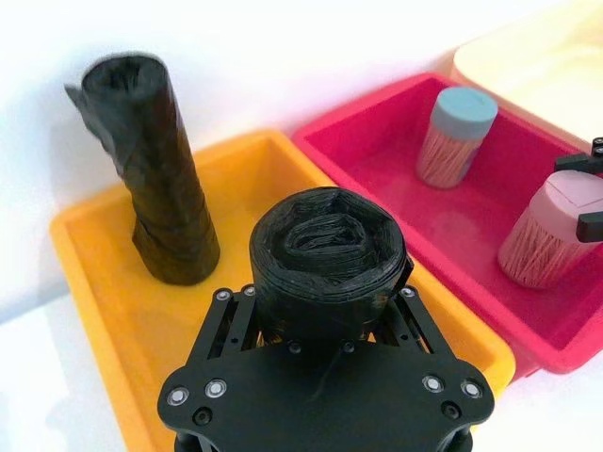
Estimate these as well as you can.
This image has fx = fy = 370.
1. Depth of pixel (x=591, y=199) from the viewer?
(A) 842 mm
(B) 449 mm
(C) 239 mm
C
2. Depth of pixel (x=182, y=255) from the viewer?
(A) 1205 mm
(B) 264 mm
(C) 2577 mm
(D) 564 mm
B
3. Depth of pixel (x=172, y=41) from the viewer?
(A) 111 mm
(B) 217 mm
B
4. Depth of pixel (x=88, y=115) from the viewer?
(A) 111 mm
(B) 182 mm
B
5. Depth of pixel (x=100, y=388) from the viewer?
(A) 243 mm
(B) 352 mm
A
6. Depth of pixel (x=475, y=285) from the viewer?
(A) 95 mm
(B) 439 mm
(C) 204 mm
C
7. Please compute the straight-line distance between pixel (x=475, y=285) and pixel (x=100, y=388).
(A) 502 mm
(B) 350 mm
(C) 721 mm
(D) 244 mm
D
